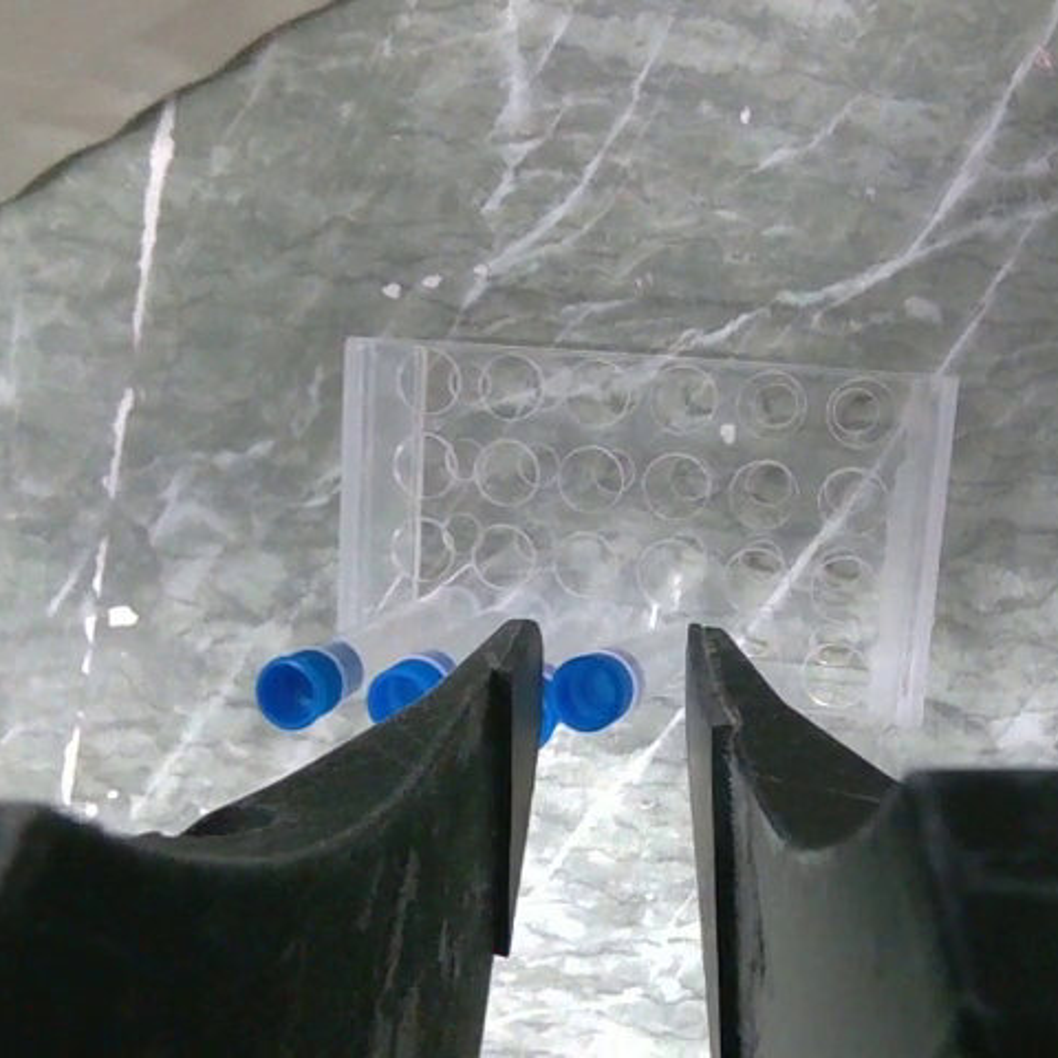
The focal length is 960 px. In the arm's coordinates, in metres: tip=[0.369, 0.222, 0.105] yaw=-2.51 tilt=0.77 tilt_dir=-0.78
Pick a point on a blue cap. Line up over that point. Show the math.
Blue cap: at (305, 682)
Going straight down, the gripper lands at: (685, 558)
Error right in the image ~ -0.056 m
Error up in the image ~ -0.011 m
Image right, in the arm's axes = (cos(yaw), sin(yaw)) = (cos(-2.51), sin(-2.51)) = (-0.807, -0.590)
Image up, in the arm's axes = (-sin(yaw), cos(yaw)) = (0.590, -0.807)
Move = error right * image right + error up * image up = -0.056 * (-0.807, -0.590) + (-0.011) * (0.590, -0.807) = (0.039, 0.042) m
Goal = tip + move = (0.369, 0.222) + (0.039, 0.042) = (0.408, 0.264) m
Length of the move = sqrt(0.039**2 + 0.042**2) = 0.057 m
Lined up already (within 0.02 m)? 0.057 >= 0.02, so no
